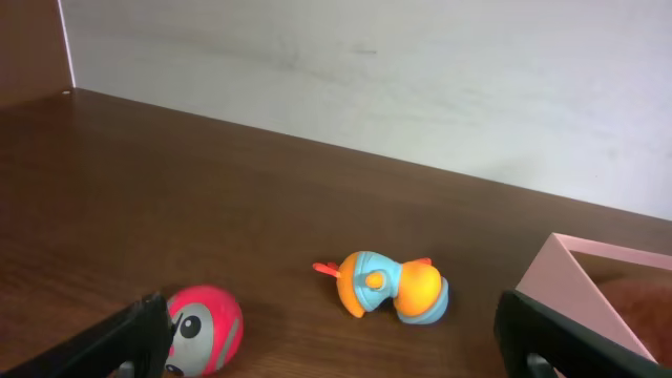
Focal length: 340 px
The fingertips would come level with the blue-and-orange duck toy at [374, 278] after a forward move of 150 mm.
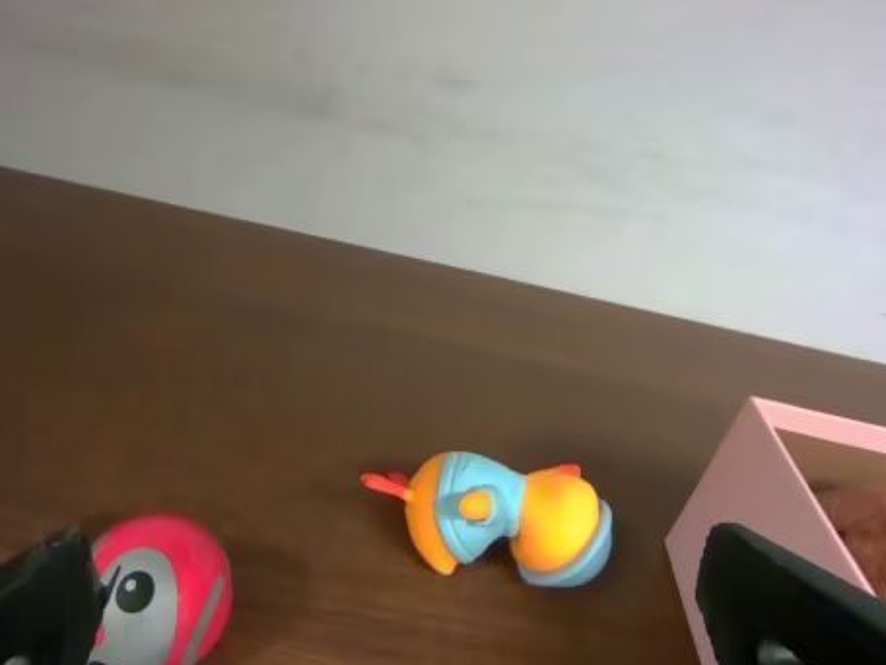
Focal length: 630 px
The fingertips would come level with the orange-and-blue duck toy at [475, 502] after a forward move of 150 mm.
